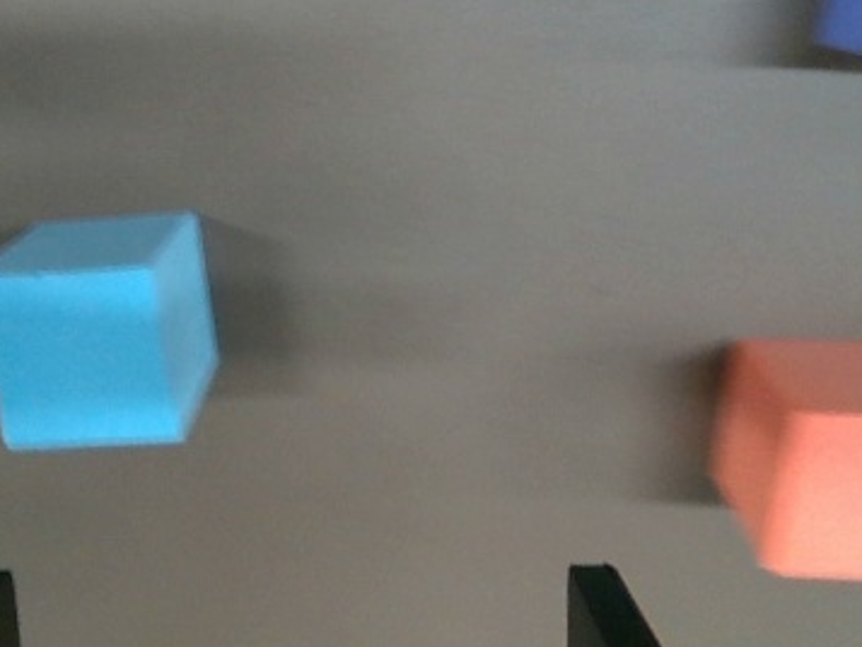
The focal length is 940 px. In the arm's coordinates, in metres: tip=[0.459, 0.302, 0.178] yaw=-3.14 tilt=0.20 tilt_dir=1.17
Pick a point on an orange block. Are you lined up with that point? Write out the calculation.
Orange block: at (855, 457)
Where the gripper would land: (360, 264)
Gap right in the image ~ 0.158 m
Gap up in the image ~ -0.044 m
Image right, in the arm's axes = (cos(yaw), sin(yaw)) = (cos(-3.14), sin(-3.14)) = (-1.000, -0.002)
Image up, in the arm's axes = (-sin(yaw), cos(yaw)) = (0.002, -1.000)
Move = gap right * image right + gap up * image up = 0.158 * (-1.000, -0.002) + (-0.044) * (0.002, -1.000) = (-0.158, 0.044) m
Goal = tip + move = (0.459, 0.302) + (-0.158, 0.044) = (0.301, 0.346) m
Distance to move = sqrt((-0.158)**2 + 0.044**2) = 0.164 m
Lined up (within 0.02 m)? 0.164 >= 0.02, so no
